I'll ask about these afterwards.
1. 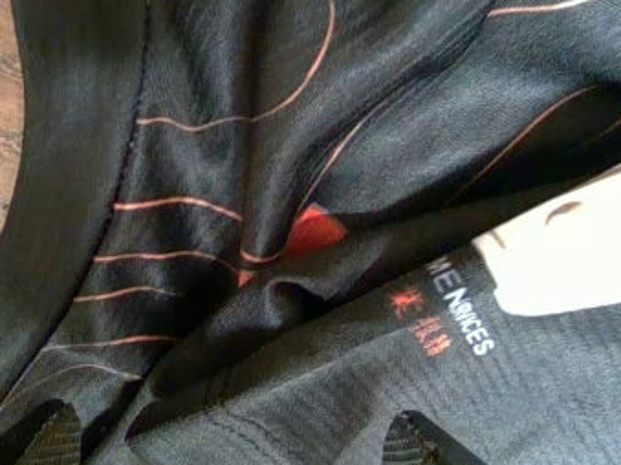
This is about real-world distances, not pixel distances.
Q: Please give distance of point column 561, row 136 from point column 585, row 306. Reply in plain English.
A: 28 mm
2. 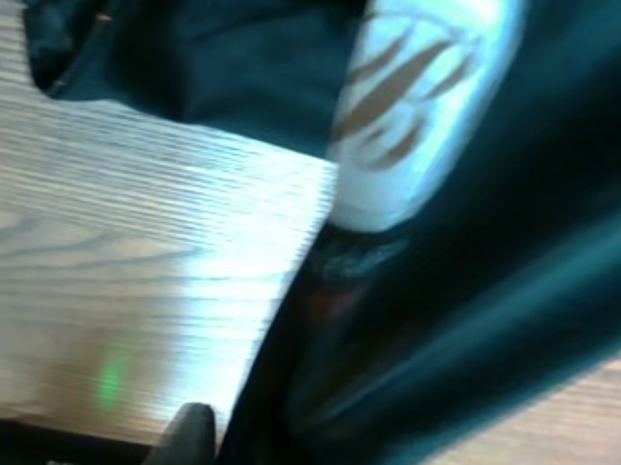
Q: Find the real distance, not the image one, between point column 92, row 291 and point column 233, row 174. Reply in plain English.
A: ~96 mm
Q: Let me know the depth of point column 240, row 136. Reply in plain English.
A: Somewhere near 179 mm.
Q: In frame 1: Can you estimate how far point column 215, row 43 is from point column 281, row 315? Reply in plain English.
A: About 45 mm apart.
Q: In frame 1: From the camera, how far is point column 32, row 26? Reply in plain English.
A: Close to 79 mm.
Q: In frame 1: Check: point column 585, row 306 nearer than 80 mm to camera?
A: No
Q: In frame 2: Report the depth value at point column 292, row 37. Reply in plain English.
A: That's 151 mm.
